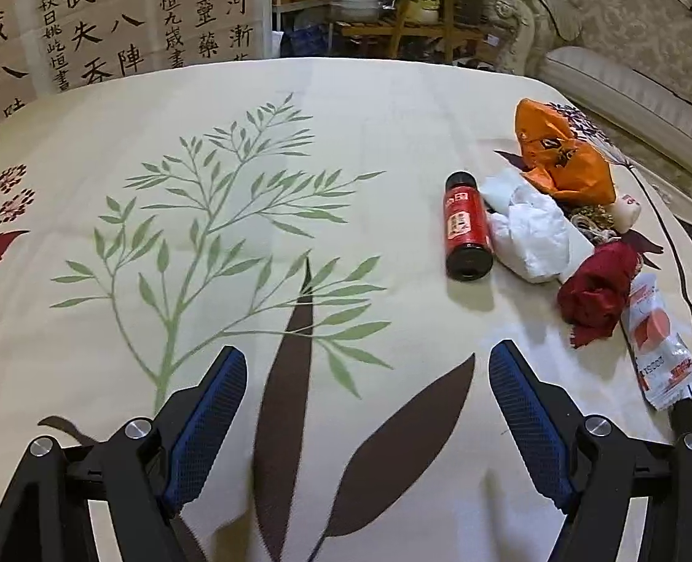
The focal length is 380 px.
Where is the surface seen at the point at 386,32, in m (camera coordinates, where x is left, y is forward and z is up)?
(-0.119, 1.004, 0.787)

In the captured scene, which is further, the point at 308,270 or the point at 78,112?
the point at 78,112

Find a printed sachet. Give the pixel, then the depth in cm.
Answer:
(660, 351), 13.3 cm

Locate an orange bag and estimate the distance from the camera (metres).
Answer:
[562,161], 0.203 metres

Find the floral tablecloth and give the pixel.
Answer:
(301, 136)

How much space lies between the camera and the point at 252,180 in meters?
0.227

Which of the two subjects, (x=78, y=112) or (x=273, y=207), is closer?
(x=273, y=207)

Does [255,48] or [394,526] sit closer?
[394,526]

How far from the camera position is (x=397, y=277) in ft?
0.597

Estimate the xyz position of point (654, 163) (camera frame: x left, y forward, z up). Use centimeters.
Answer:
(-124.9, 109.4, 45.7)

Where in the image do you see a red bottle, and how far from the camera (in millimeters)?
[465, 226], 175 millimeters

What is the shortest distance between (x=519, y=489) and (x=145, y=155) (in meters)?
0.307

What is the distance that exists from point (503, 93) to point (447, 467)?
0.378 metres

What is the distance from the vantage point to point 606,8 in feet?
3.996

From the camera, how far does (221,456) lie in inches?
4.90

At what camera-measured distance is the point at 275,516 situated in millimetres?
112

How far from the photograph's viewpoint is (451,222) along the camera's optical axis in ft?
0.609

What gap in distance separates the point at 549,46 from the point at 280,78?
1467mm

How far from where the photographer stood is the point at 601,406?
13.6 centimetres

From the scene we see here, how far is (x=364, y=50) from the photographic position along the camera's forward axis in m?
1.220

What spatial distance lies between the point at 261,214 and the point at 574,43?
199.1 centimetres

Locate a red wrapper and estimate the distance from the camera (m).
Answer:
(599,290), 0.148 m
